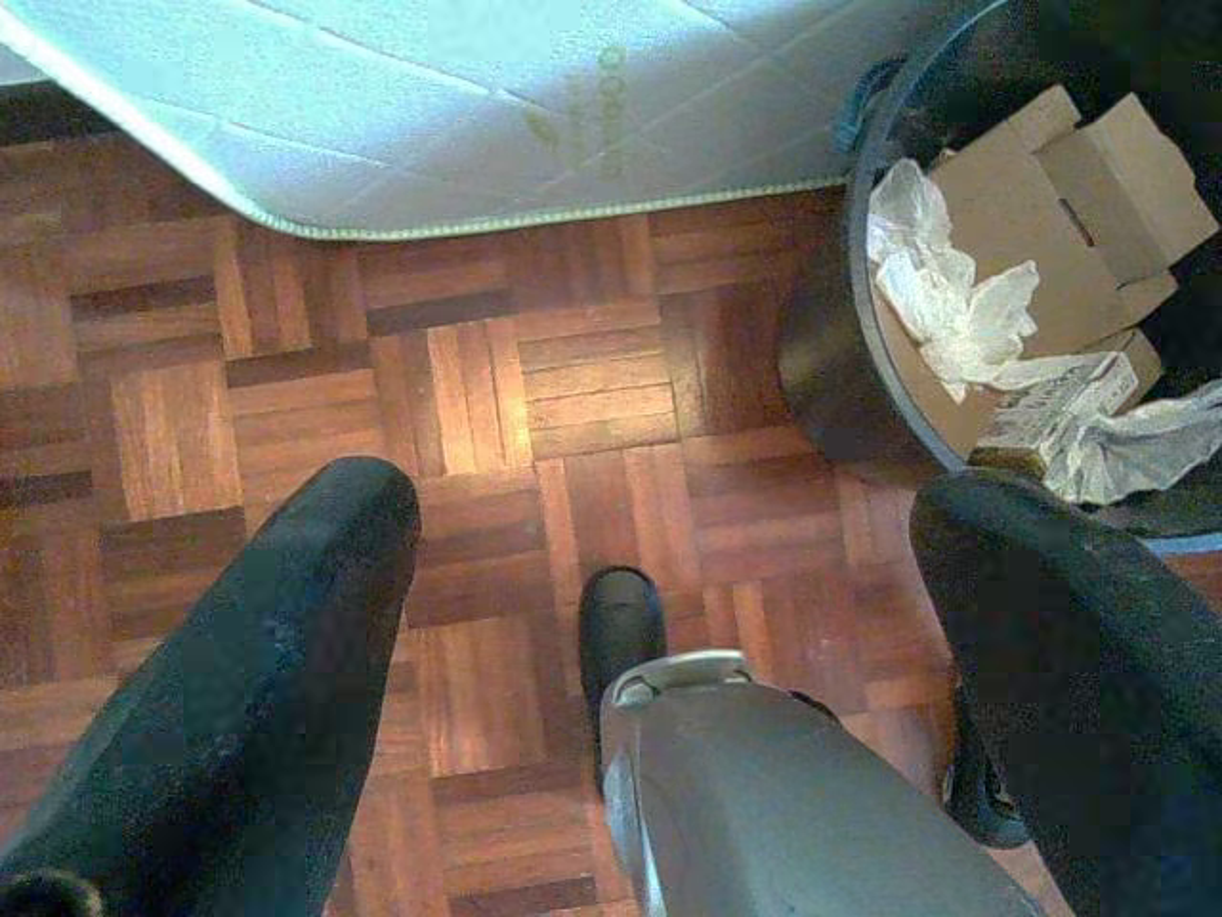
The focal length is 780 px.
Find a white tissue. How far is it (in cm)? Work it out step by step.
Pixel: (969, 325)
Edges: (889, 172), (1028, 387)
Size in the image = √((1028 − 889)² + (387 − 172)²) = 256 px
Real size ≈ 17.3 cm
Distance from the camera = focal length × real size ÷ size in the image = 780 × 17.3 ÷ 256 = 52.7 cm
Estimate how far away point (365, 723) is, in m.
0.082
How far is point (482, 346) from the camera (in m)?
0.647
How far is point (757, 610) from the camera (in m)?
0.643
